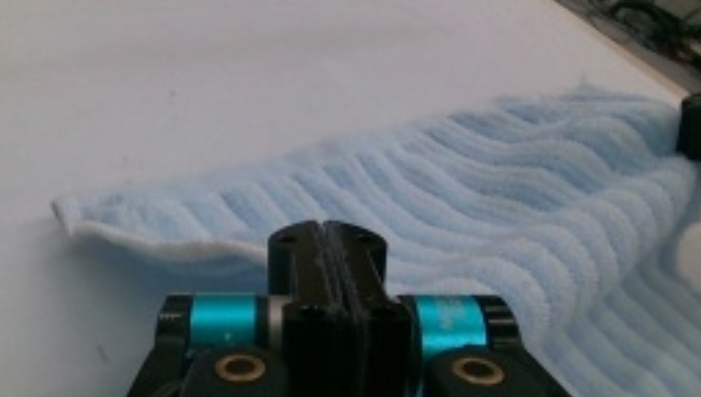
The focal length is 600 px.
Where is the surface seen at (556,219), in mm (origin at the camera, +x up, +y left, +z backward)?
(-8, -73, -231)

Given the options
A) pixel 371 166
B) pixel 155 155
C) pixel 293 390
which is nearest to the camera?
pixel 293 390

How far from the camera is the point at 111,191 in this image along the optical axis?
0.651 feet

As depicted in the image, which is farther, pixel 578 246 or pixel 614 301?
pixel 614 301

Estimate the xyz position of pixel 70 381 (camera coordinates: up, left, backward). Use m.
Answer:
(-0.048, 0.073, -0.145)

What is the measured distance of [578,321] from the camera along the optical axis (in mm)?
248

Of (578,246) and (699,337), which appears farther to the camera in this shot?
(699,337)

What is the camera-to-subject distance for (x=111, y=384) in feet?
0.488

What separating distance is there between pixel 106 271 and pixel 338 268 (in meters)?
0.106

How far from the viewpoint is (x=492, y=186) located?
25.9cm

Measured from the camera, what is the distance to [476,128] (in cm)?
28.8

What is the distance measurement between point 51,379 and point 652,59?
3356mm

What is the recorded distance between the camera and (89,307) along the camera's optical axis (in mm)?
163

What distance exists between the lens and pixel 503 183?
259 mm

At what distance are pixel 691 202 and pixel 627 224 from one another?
50mm

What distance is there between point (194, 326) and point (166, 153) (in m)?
0.155

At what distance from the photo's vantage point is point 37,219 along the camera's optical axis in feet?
0.581

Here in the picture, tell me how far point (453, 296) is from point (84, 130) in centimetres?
17.4

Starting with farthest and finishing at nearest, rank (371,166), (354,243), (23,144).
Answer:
(371,166), (23,144), (354,243)

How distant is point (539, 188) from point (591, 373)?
74 mm

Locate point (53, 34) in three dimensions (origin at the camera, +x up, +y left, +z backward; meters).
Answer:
(0.072, 0.130, -0.252)

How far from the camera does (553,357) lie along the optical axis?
0.745ft

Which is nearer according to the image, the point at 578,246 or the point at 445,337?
the point at 445,337
